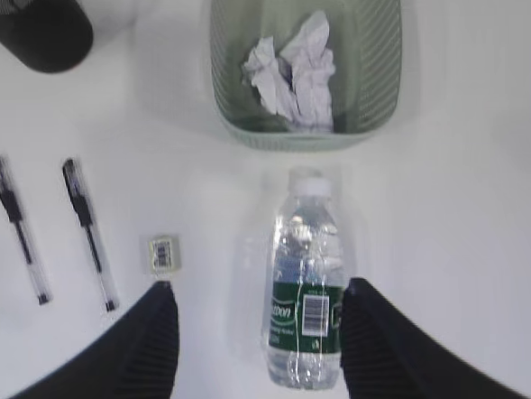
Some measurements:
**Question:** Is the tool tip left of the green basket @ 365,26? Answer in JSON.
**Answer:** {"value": true}

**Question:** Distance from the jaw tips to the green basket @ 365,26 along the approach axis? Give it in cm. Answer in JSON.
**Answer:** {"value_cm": 36.2}

